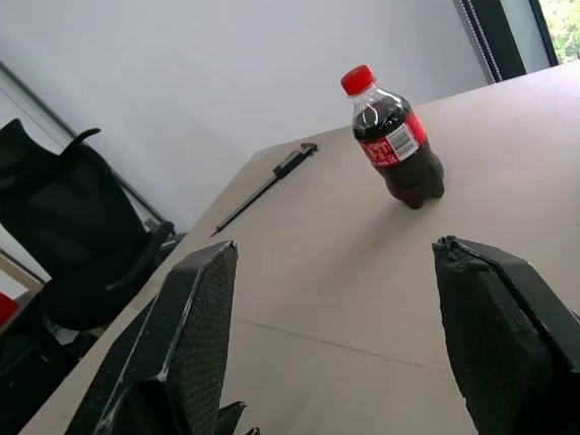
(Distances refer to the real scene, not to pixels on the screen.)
Next, the distance between the spot at (255, 206) and the spot at (332, 256).
10.4 inches

Need depth of the spot at (255, 206) from the camera.
26.4 inches

Tell me the distance between the camera and the spot at (476, 418).
3.1 inches

Estimate the camera's range to the spot at (370, 119).
14.2 inches

